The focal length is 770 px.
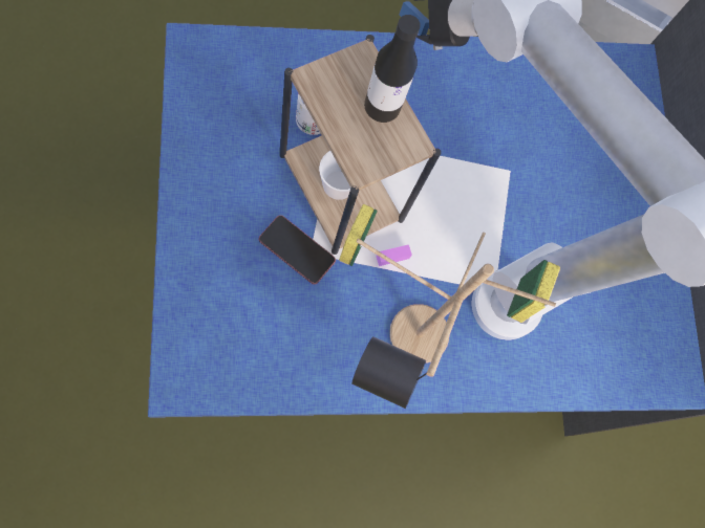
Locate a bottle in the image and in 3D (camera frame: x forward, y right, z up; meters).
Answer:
(393,72), at (1.098, 0.059, 0.272)

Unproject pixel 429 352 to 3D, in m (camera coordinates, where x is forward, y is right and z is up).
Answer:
(1.472, 0.147, -0.169)

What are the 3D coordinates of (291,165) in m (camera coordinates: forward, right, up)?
(1.544, -0.123, 0.198)

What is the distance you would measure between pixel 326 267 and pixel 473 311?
0.982ft

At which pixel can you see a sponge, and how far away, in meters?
(357, 234), 1.180 meters

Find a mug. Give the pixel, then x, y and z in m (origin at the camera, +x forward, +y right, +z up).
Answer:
(388, 372), at (1.228, 0.058, -0.173)

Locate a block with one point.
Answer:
[396,255]

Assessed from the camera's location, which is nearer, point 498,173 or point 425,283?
point 425,283

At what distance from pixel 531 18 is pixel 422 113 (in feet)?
1.924

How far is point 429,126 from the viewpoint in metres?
1.619

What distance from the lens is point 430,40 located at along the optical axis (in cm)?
125.5

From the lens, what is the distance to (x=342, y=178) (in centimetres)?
154.4

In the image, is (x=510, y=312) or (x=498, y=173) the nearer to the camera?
(x=510, y=312)

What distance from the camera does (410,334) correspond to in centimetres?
147.7

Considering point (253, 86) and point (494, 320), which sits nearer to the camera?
point (494, 320)

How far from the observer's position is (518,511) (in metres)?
2.159

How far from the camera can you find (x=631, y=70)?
1.715 meters

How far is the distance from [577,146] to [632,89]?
2.325 feet

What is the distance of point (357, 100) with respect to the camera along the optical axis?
4.083 ft

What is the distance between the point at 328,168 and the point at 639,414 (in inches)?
36.83

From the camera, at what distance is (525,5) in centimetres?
104.5
